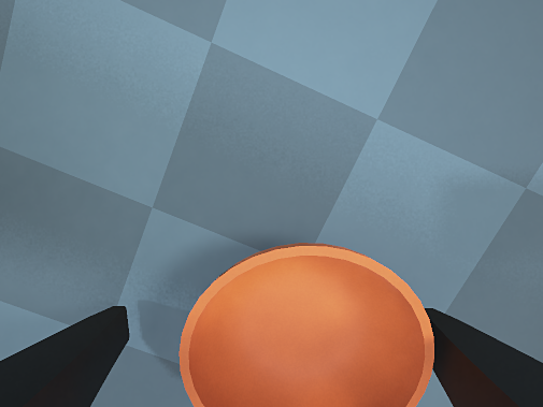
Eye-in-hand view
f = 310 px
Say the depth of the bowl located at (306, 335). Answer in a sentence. The bowl located at (306, 335) sits 120 mm from the camera.
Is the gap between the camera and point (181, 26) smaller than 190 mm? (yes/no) yes
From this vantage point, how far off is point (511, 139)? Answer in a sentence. In camera coordinates, point (511, 139) has a depth of 103 mm.
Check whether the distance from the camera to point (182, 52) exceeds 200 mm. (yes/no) no
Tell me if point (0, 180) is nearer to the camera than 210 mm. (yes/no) yes
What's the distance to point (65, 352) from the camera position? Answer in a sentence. Measured from the camera, point (65, 352) is 86 mm away.
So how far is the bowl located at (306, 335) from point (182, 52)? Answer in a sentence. The segment joining the bowl located at (306, 335) and point (182, 52) has a length of 110 mm.
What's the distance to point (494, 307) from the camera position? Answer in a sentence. Along the camera's viewing axis, point (494, 307) is 121 mm out.
